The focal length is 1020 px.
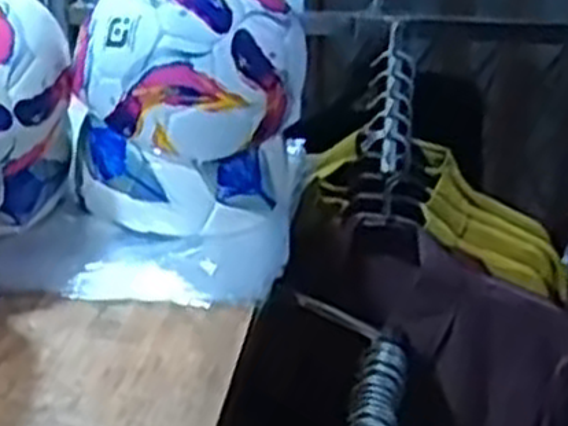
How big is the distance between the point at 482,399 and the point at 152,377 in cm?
46.3

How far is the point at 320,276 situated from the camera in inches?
43.11

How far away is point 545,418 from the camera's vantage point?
3.665 ft

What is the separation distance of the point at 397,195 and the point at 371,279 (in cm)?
9.2

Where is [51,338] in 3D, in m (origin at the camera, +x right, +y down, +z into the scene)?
(-0.193, 0.105, 0.837)

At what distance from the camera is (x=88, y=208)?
99.3 centimetres

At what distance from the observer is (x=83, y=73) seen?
914mm

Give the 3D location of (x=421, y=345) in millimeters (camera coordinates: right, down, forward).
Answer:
(145, 141, 1118)

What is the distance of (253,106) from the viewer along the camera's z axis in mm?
885

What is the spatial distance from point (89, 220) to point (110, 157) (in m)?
0.085

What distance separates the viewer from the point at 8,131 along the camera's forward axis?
883 millimetres

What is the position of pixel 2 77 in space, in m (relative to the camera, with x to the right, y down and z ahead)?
(-0.243, -0.117, 0.863)

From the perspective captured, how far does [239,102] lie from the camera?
876 millimetres

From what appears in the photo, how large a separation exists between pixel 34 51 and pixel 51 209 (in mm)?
181

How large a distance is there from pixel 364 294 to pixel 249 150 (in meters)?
0.241

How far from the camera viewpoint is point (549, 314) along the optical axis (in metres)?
1.073

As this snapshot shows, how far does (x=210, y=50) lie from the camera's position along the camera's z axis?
854mm

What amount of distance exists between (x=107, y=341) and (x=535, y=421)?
0.510m
